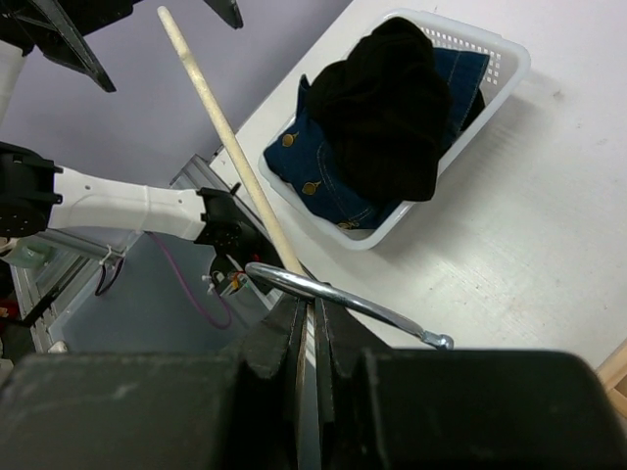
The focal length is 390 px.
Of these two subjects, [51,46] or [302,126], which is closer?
[51,46]

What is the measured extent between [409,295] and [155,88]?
59.4cm

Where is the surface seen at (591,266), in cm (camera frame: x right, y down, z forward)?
(33.8, 4.0, 46.2)

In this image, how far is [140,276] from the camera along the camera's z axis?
2.667 ft

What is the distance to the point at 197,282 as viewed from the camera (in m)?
0.738

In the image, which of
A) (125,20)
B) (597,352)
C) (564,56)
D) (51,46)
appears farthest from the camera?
(125,20)

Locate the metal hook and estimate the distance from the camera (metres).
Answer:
(338, 296), 0.120 metres

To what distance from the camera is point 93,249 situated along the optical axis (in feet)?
2.631

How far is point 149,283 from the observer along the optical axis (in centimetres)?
79.4

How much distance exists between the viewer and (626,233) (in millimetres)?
457

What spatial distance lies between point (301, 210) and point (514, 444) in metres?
0.527

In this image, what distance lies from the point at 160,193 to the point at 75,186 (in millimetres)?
104

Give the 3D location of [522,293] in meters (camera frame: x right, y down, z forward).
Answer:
(0.268, 0.076, 0.486)

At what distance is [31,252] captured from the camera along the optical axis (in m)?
0.887

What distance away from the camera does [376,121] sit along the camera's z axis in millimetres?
452

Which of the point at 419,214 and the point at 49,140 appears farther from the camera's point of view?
the point at 49,140

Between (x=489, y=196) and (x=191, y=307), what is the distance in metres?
0.544

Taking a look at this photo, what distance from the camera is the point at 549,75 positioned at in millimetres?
566
